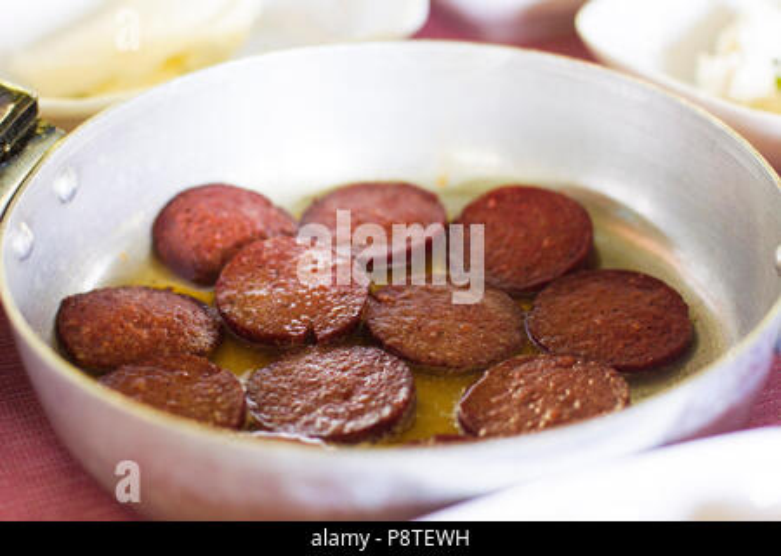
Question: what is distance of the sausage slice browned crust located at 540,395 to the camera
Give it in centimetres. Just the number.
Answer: 33.8

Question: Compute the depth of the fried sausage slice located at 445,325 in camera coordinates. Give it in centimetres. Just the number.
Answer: 36.8

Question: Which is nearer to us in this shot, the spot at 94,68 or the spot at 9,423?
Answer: spot at 9,423

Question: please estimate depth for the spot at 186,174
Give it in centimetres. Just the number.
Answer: 41.7

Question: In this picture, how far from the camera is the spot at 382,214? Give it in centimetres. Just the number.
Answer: 41.3

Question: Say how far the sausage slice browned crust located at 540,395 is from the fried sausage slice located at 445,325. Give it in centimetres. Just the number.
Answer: 4.0

